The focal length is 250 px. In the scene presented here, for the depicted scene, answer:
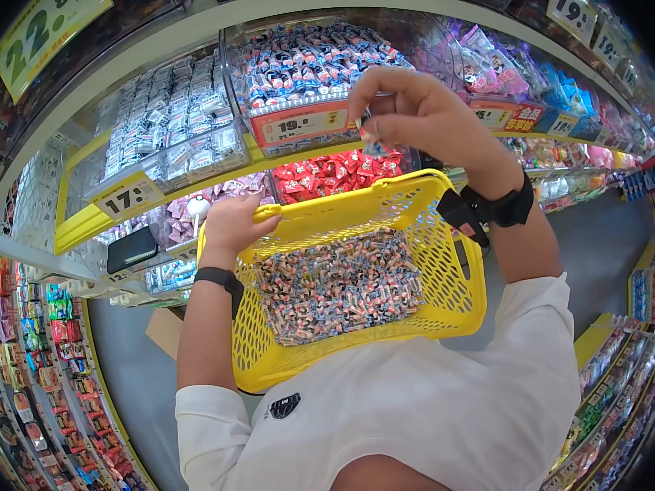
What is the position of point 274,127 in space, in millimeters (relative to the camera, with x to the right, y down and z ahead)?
(-54, -124, 240)

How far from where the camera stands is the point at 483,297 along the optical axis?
381 millimetres

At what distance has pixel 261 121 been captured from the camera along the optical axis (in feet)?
0.726

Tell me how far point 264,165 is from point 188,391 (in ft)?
0.996

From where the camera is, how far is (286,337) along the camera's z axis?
572 millimetres

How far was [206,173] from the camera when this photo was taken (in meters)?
0.292

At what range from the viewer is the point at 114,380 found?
1.294 metres

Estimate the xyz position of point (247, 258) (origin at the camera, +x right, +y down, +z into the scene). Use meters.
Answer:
(-0.182, 0.028, 0.553)

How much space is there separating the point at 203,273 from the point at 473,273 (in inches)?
18.45

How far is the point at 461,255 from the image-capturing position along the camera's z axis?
444 millimetres

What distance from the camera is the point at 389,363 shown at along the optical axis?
25.3 cm

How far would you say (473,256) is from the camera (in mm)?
405

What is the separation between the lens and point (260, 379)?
1.127 feet

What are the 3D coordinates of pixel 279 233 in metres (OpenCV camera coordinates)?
(-0.097, -0.025, 0.502)
